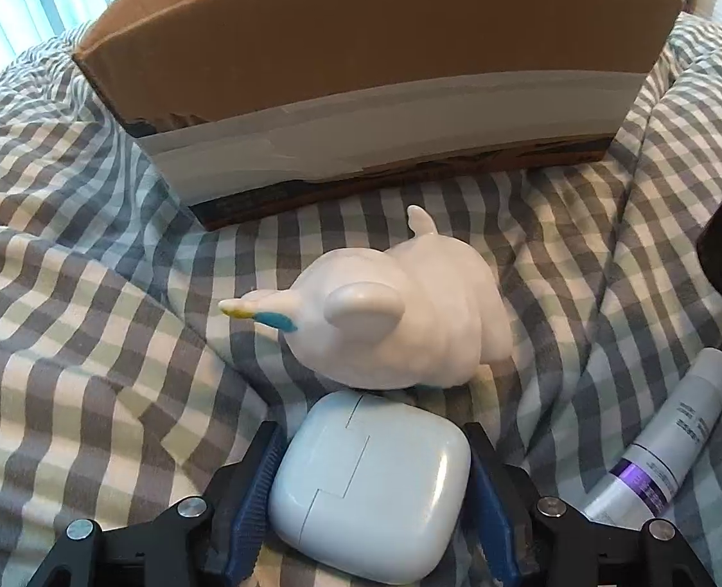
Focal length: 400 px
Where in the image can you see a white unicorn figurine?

(404, 322)

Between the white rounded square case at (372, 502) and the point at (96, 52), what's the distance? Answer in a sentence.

The white rounded square case at (372, 502) and the point at (96, 52) sit about 5.8 inches from each other.

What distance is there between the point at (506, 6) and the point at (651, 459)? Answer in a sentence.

Taking depth into account, the point at (506, 6) and the point at (651, 459) are 5.9 inches apart.

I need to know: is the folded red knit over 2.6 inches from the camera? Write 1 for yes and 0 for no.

I don't see a folded red knit.

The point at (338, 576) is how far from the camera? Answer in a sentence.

The estimated depth of the point at (338, 576) from the camera is 3.4 inches.

